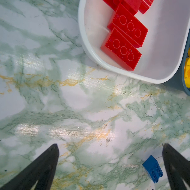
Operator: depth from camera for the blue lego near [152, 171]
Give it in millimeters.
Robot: 246 mm
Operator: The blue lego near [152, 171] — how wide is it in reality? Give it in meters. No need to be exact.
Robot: 0.03 m
